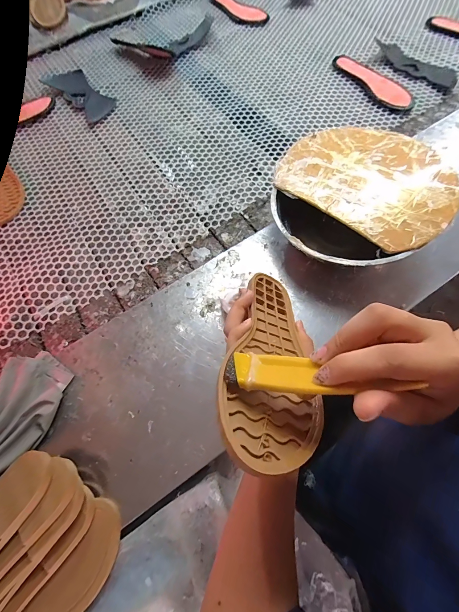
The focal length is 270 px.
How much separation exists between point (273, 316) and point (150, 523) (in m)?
0.262

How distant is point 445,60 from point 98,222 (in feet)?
2.822

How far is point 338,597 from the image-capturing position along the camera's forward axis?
504mm

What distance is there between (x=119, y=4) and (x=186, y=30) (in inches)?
9.30

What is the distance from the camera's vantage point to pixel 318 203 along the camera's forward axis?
380mm

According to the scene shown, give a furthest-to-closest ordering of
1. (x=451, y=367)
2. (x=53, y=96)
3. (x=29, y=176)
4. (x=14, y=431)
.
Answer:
(x=53, y=96) > (x=29, y=176) > (x=14, y=431) > (x=451, y=367)

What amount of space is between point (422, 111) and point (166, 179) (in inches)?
21.64

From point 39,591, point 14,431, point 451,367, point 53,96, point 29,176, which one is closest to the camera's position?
point 451,367

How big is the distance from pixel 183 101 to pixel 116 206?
0.324 meters

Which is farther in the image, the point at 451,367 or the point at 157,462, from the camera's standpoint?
the point at 157,462

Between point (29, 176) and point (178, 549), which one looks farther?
point (29, 176)

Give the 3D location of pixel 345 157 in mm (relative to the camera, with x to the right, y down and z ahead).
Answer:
(174, -225, 411)

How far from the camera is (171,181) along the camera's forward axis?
54.2 centimetres

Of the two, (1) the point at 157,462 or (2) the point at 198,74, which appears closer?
(1) the point at 157,462

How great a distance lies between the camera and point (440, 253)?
1.321ft

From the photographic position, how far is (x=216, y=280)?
420 mm

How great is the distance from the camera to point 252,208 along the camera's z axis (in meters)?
0.502

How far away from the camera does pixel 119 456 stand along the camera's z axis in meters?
0.331

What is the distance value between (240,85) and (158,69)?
0.727ft

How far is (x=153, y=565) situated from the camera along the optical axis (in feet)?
0.925

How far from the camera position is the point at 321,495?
1.343 feet

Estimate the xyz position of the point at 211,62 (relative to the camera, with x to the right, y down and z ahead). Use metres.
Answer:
(-0.045, -0.623, 0.696)

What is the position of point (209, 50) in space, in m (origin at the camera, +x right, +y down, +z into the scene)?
(-0.053, -0.666, 0.711)
